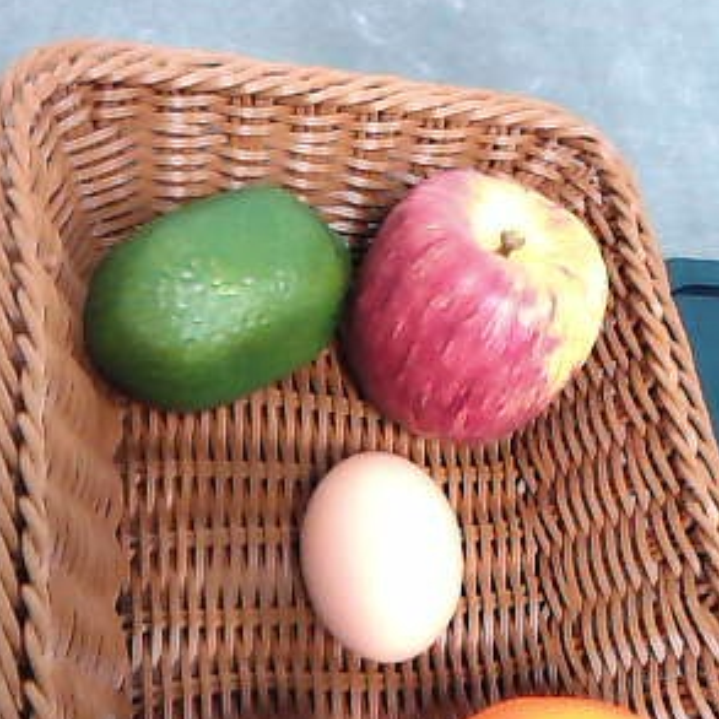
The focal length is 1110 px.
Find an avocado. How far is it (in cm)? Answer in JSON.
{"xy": [219, 298], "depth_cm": 29.2}
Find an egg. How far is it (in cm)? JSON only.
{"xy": [384, 536], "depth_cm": 29.3}
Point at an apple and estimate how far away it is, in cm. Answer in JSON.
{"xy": [482, 298], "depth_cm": 29.5}
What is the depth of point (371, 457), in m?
0.311
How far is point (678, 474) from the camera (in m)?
0.317
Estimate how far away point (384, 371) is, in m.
0.323
